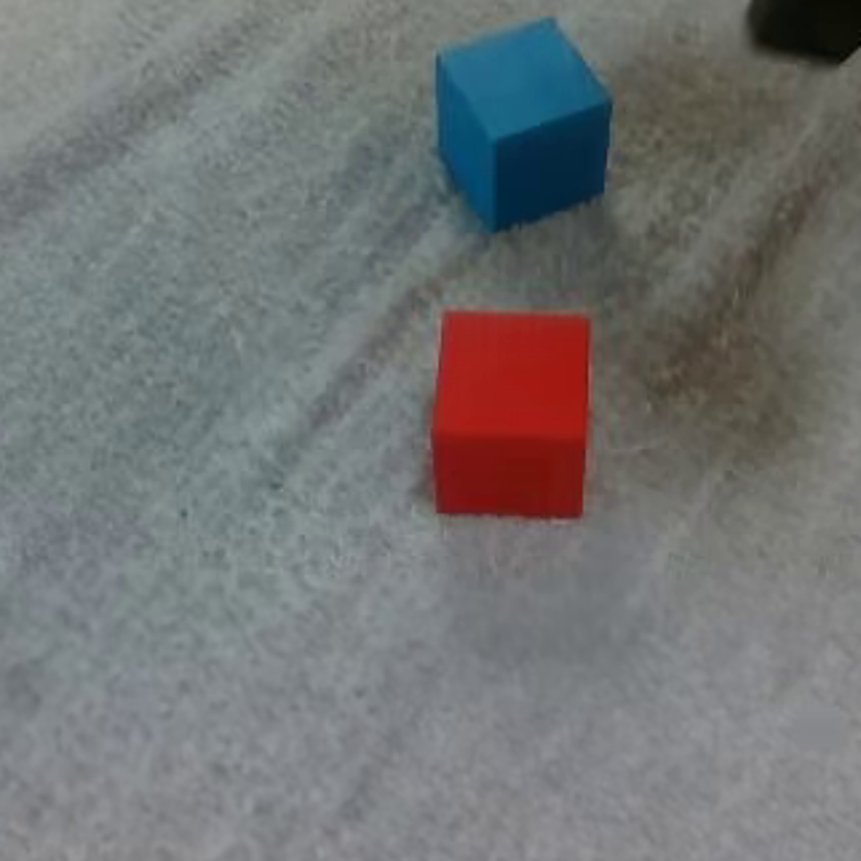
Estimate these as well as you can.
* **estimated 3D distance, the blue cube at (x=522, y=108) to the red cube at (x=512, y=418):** 4.1 inches
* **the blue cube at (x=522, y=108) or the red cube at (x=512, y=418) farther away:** the blue cube
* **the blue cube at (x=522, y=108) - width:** 2.0 inches
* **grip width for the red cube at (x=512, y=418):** 1.4 inches
